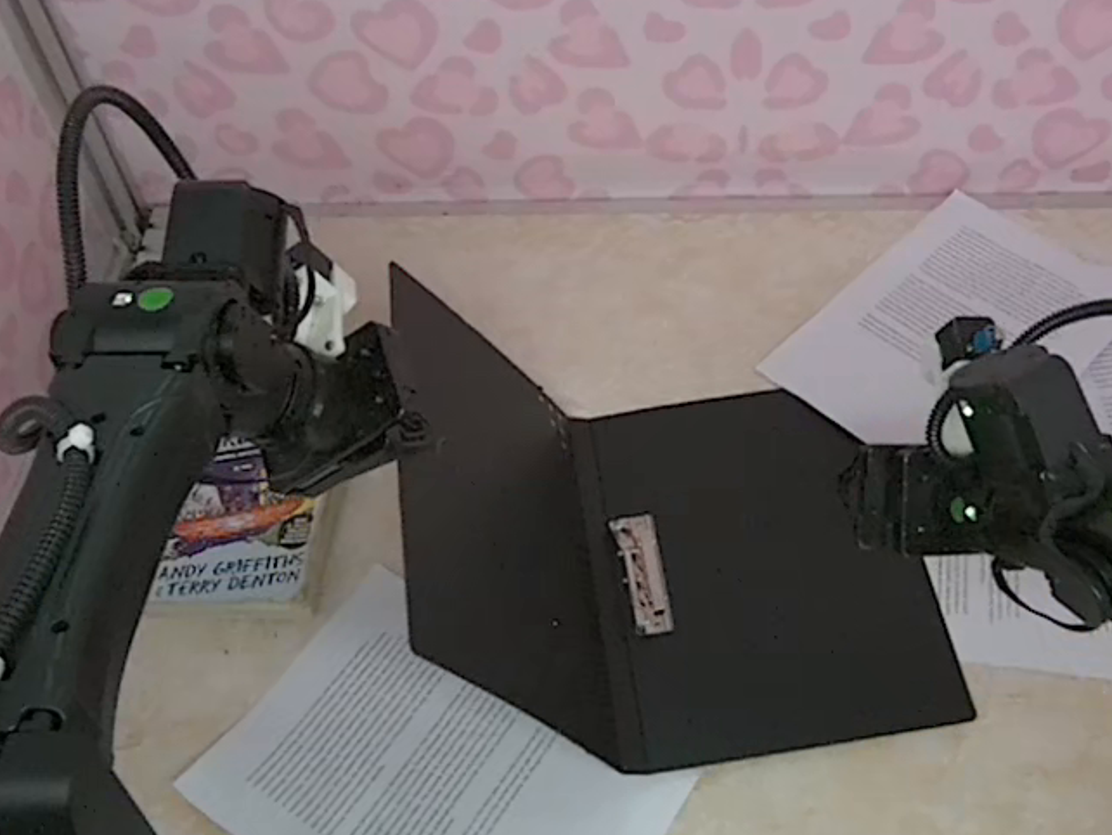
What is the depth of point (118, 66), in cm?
114.3
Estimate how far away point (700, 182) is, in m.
1.256
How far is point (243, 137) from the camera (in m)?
1.207
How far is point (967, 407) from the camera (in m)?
0.707
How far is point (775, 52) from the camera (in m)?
1.143
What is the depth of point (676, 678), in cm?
92.3
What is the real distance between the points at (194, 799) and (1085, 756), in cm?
60.6
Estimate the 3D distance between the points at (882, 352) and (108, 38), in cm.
72.1
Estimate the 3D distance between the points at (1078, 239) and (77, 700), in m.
0.983
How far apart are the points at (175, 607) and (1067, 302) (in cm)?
77.8
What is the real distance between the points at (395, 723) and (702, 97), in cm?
59.5
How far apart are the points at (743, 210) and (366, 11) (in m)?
0.387
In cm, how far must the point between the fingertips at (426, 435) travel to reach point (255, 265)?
19.5
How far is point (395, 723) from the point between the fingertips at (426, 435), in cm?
22.7
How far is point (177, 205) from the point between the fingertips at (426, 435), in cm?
23.7
